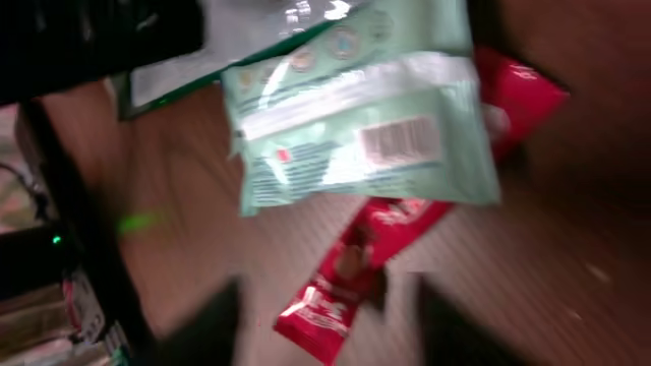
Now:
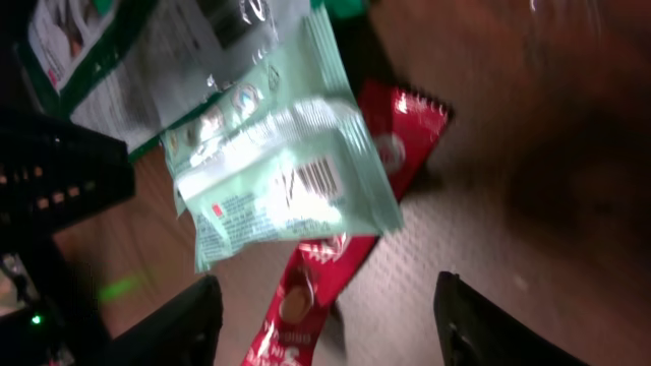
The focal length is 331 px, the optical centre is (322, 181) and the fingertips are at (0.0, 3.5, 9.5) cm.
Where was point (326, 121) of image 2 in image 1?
[437, 78]
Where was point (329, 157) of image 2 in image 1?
[430, 116]
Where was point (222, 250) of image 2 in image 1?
[277, 196]
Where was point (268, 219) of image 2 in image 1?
[345, 170]
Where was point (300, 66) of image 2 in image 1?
[416, 15]
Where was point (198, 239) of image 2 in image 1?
[250, 183]
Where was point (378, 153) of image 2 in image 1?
[484, 120]
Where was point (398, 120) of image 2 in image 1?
[505, 91]
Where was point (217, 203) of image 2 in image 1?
[284, 148]
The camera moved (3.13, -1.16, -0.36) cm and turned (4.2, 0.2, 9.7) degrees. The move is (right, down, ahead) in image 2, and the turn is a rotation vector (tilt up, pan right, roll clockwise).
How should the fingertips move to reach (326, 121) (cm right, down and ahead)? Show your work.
Match in image 1: (437, 78)
Lens distortion: small
Without the rotation = (437, 78) rotated by (-4.2, -0.2, -9.7) degrees = (417, 87)
Disparity in x = 417 - 326 = 91 px
Pixels from centre = 417 - 322 = 95 px
Depth = (focal length × move right - pixels from centre × move ahead) / disparity = (331 × 3.13 - 95 × (-0.36)) / 91 = (1036.03 - (-34.2)) / 91 = 1070.23 / 91 = 11.8 cm
Right of the camera = (x - centre x) × depth / focal length = (326 - 322) × 11.8 / 331 = 0.1 cm
Down from the camera = (y - centre y) × depth / focal length = (121 - 181) × 11.8 / 331 = -2.1 cm
Offset = (right, down, depth) - fingertips = (0.1, -2.1, 11.8) - (0.0, 3.5, 9.5) = (0.1, -5.6, 2.3) cm
Between the fingers? no
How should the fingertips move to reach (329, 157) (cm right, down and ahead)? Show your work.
Match in image 1: (430, 116)
Lens distortion: small
Without the rotation = (430, 116) rotated by (-4.2, -0.2, -9.7) degrees = (417, 124)
Disparity in x = 417 - 329 = 88 px
Pixels from centre = 417 - 322 = 95 px
Depth = (focal length × move right - pixels from centre × move ahead) / disparity = (331 × 3.13 - 95 × (-0.36)) / 88 = (1036.03 - (-34.2)) / 88 = 1070.23 / 88 = 12.2 cm
Right of the camera = (x - centre x) × depth / focal length = (329 - 322) × 12.2 / 331 = 0.3 cm
Down from the camera = (y - centre y) × depth / focal length = (157 - 181) × 12.2 / 331 = -0.9 cm
Offset = (right, down, depth) - fingertips = (0.3, -0.9, 12.2) - (0.0, 3.5, 9.5) = (0.3, -4.4, 2.7) cm
Between the fingers? no
